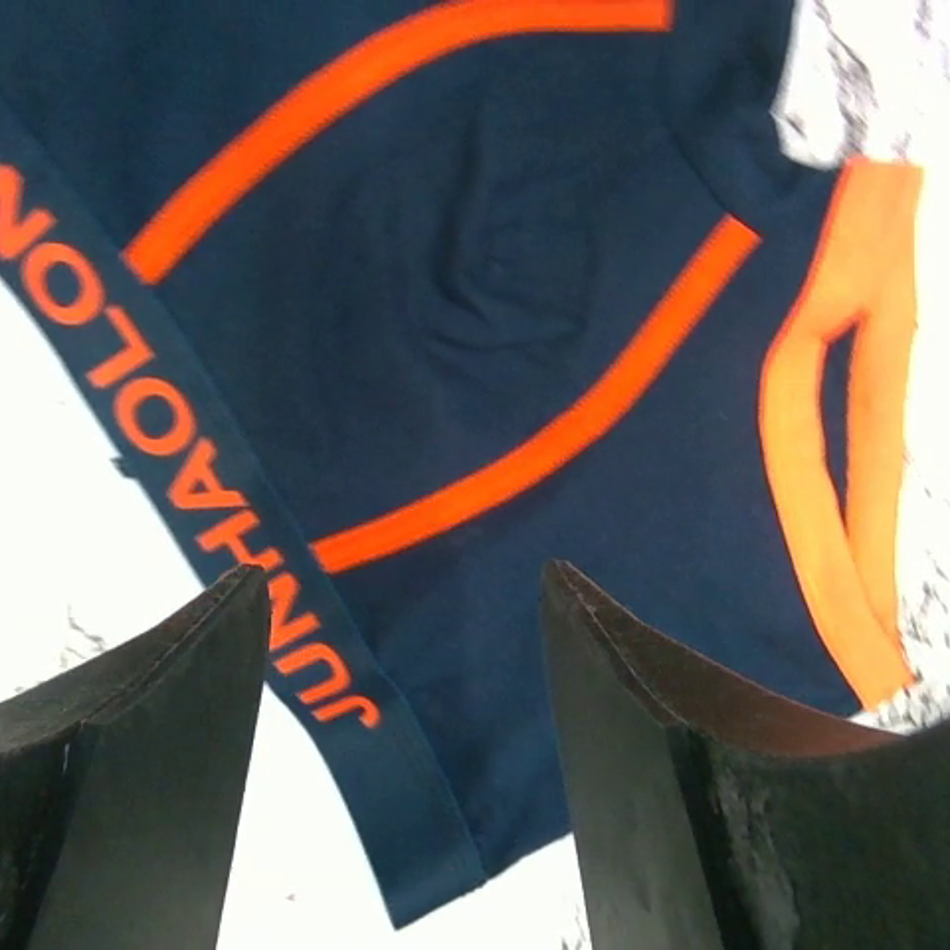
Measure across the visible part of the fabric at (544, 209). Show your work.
Actual span ≈ 21.9 cm
Edge pixels: (147, 489), (786, 39)
Span in pixels = √((786 - 147)² + (489 - 39)²) = 782 px
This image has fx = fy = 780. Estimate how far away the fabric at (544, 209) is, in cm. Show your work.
Distance from the camera = focal length · actual span / span in pixels = 780 · 21.9 / 782 = 21.8 cm
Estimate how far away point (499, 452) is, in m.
0.222
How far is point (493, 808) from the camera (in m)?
0.242
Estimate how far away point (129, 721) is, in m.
0.080
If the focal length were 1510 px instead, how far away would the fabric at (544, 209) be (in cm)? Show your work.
Distance from the camera = focal length · actual span / span in pixels = 1510 · 21.9 / 782 = 42.3 cm
